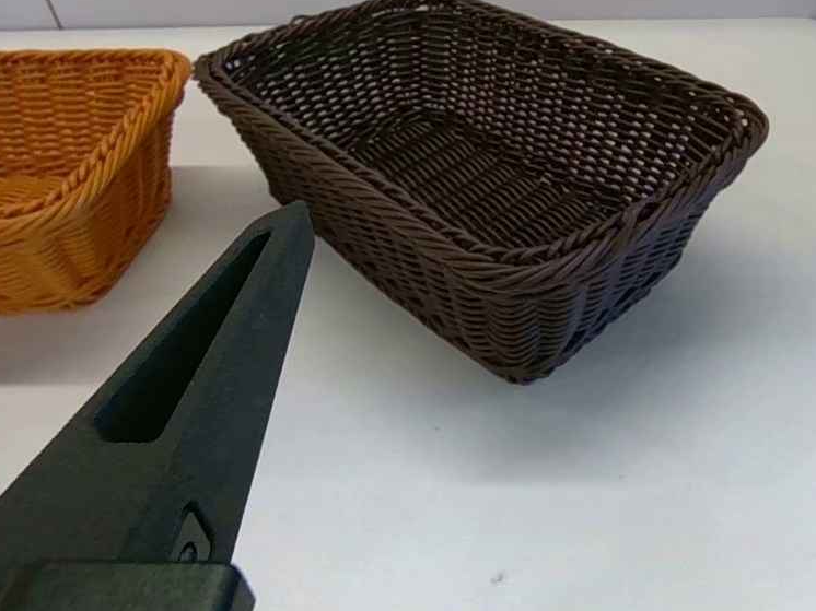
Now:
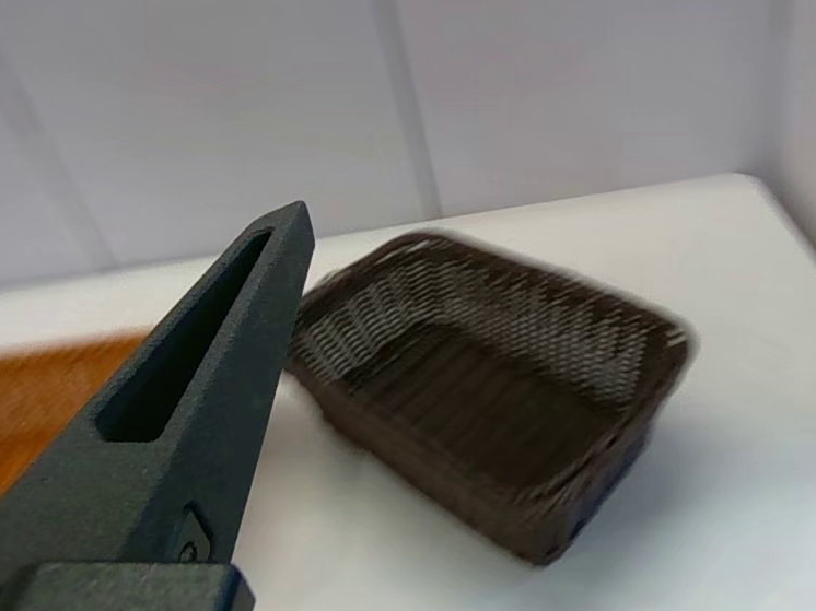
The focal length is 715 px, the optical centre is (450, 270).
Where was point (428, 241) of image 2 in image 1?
[429, 5]
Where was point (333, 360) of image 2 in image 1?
[293, 127]
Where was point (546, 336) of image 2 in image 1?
[566, 127]
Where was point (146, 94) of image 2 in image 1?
out of view
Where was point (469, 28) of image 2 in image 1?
out of view
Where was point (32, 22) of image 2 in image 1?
out of view
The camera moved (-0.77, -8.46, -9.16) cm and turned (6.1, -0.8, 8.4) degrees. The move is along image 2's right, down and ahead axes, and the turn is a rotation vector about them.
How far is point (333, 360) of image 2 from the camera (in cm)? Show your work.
Same point in image 1: (293, 127)
Lens distortion: small
Without the rotation = (293, 127) rotated by (-6.1, 0.8, -8.4) degrees = (292, 228)
Disparity in y = 228 - 360 = -132 px
Pixels from centre = 228 - 270 = -42 px
Depth = (focal length × move down - pixels from centre × move ahead) / disparity = (715 × (-8.46) - (-42) × (-9.16)) / (-132) = (-6048.9 - 384.72) / (-132) = -6433.62 / (-132) = 48.7 cm
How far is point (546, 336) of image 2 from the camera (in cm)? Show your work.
Same point in image 1: (566, 127)
Lens distortion: small
Without the rotation = (566, 127) rotated by (-6.1, 0.8, -8.4) degrees = (558, 189)
Disparity in y = 189 - 336 = -147 px
Pixels from centre = 189 - 270 = -81 px
Depth = (focal length × move down - pixels from centre × move ahead) / disparity = (715 × (-8.46) - (-81) × (-9.16)) / (-147) = (-6048.9 - 741.96) / (-147) = -6790.86 / (-147) = 46.2 cm
